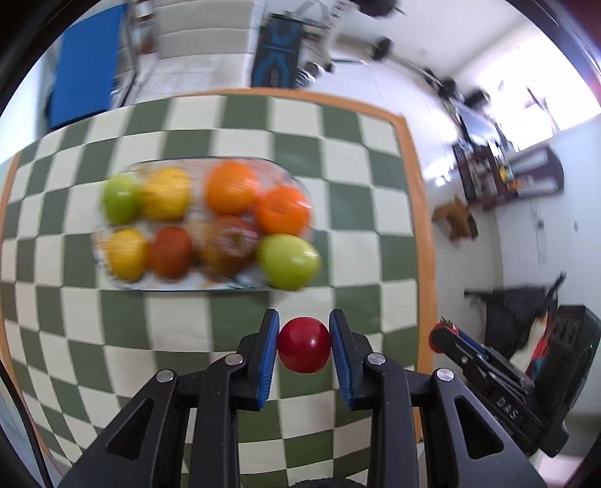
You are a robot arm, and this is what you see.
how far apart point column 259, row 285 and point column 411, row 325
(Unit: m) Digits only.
0.253

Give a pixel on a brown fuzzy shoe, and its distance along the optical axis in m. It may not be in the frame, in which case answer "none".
none

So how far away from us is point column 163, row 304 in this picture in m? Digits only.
0.239

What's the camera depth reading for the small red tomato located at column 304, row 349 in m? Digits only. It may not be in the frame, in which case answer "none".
0.107

